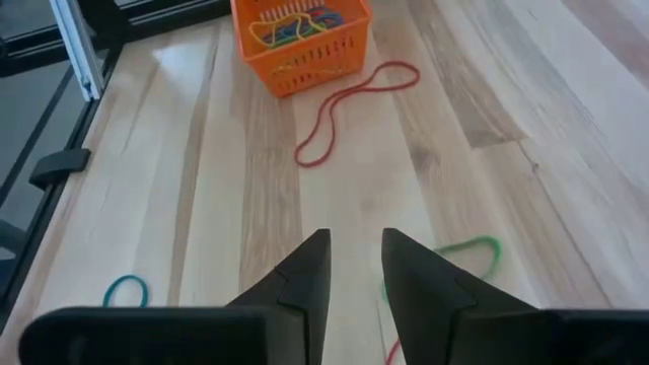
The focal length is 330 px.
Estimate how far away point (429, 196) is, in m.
0.228
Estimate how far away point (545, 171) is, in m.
0.220
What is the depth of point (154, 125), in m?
0.334
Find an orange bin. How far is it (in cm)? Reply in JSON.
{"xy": [294, 66], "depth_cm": 28.9}
